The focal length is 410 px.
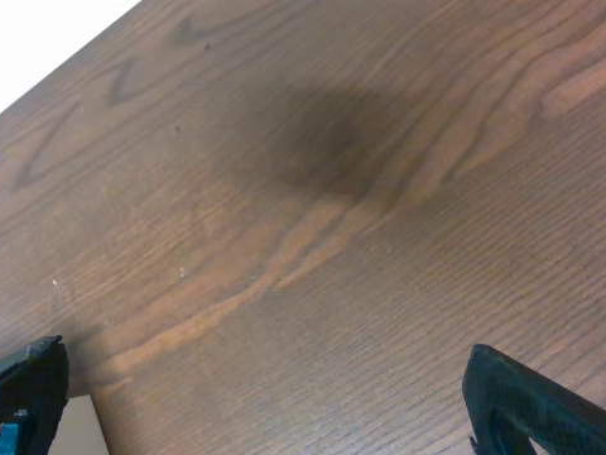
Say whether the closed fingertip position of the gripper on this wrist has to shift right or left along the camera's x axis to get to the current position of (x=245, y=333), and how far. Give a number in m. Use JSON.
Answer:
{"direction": "left", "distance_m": 0.034}

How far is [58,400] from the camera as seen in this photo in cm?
8.8

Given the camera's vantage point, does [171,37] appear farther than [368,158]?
Yes

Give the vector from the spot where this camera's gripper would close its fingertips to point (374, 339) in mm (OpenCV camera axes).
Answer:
(58, 42, 192)

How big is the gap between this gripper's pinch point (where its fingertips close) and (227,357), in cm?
22.6

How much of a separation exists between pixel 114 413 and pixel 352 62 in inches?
13.68

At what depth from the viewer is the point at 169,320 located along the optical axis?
325 mm

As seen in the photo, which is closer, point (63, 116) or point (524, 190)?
point (524, 190)

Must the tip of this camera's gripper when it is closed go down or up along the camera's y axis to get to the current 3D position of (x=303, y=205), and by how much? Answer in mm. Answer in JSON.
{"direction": "up", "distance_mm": 52}

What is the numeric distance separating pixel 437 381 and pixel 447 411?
1.8 cm

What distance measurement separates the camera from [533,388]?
0.252ft

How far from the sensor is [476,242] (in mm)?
286

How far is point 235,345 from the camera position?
307mm

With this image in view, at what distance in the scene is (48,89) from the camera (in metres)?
0.429

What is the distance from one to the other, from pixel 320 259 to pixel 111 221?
0.200 m

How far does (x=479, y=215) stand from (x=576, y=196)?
58 mm

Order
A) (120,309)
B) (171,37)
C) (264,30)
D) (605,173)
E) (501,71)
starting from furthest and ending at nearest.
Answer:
(171,37) → (264,30) → (120,309) → (501,71) → (605,173)

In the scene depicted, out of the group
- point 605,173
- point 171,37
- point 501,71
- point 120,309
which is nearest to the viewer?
point 605,173

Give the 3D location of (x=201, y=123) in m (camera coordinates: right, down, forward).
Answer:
(-0.093, -0.095, 0.367)

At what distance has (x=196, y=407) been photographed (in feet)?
0.993

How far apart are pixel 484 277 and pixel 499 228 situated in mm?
35

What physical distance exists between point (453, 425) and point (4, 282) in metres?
0.412

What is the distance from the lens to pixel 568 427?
0.226 feet

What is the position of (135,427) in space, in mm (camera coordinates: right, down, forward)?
(-132, 158, 310)

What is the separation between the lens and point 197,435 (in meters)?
0.297

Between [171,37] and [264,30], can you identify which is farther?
[171,37]

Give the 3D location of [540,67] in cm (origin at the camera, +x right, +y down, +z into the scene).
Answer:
(16.8, -11.3, 30.6)
